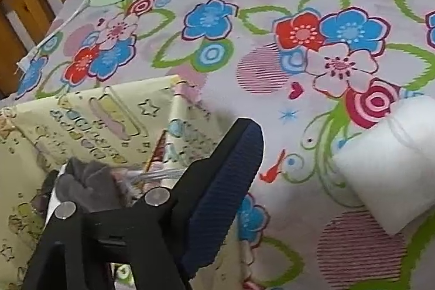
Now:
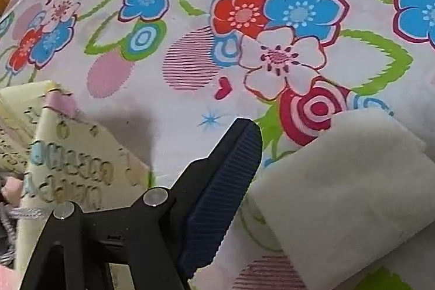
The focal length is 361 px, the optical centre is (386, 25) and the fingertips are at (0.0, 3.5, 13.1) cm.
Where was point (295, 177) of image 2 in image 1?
[365, 151]
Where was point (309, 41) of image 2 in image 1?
[362, 53]
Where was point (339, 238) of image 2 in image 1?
[402, 193]
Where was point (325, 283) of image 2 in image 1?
[395, 226]
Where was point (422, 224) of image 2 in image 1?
out of view
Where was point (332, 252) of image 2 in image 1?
[398, 204]
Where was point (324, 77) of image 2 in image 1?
[379, 78]
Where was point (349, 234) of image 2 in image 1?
[409, 190]
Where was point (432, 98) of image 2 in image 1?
out of view
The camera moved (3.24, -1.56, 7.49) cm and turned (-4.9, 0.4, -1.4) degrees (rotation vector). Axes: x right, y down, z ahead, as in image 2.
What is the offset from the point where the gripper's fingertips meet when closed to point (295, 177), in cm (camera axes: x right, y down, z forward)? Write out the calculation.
In image 1: (365, 151)
Lens distortion: too large to triangulate
Depth ≈ 16.7 cm
Right of the camera ≈ -4.6 cm
Down from the camera ≈ 7.7 cm
From the fingertips = (right, down, depth) − fingertips = (-4.6, 7.7, 16.7) − (0.0, 3.5, 13.1) = (-4.6, 4.2, 3.6) cm
Between the fingers? no
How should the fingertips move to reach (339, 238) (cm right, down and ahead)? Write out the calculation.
In image 1: (402, 193)
Lens distortion: too large to triangulate
Depth ≈ 14.7 cm
Right of the camera ≈ -2.2 cm
Down from the camera ≈ 10.0 cm
From the fingertips = (right, down, depth) − fingertips = (-2.2, 10.0, 14.7) − (0.0, 3.5, 13.1) = (-2.2, 6.5, 1.6) cm
Between the fingers? no
